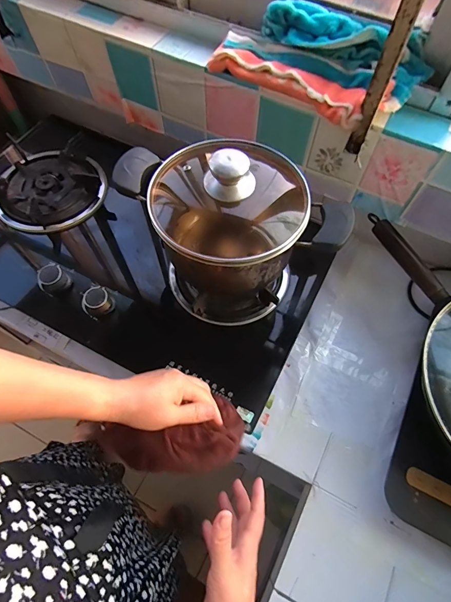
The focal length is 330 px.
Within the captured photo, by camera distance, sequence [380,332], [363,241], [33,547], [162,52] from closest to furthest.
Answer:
1. [33,547]
2. [162,52]
3. [380,332]
4. [363,241]

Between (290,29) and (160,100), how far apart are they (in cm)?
25.6

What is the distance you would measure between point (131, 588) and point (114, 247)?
1.15 metres

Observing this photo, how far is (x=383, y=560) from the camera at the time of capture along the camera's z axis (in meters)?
0.48

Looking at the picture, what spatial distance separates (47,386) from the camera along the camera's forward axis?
330 mm

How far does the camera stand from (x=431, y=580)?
1.510 ft

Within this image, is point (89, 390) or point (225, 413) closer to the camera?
point (89, 390)

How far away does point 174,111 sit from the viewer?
0.65 meters

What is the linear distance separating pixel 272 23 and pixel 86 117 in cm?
51.0

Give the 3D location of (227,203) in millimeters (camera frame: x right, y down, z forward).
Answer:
(4, -120, 421)

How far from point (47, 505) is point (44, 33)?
2.535 feet

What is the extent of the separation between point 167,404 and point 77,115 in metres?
0.77

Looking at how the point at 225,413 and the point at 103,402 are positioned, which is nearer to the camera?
the point at 103,402

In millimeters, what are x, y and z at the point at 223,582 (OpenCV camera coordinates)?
(-2, 271, 310)

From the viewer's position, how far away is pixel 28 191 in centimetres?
66.1

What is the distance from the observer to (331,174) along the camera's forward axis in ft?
1.93

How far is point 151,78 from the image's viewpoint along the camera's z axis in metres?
0.61

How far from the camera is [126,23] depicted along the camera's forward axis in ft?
1.95

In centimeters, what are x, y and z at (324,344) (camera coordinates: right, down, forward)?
(18.9, 8.4, 62.3)

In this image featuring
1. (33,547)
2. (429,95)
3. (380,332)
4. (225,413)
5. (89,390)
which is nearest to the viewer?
(33,547)

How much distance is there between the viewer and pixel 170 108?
2.129 ft

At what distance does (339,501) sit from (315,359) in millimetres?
233

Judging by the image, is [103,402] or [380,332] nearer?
[103,402]
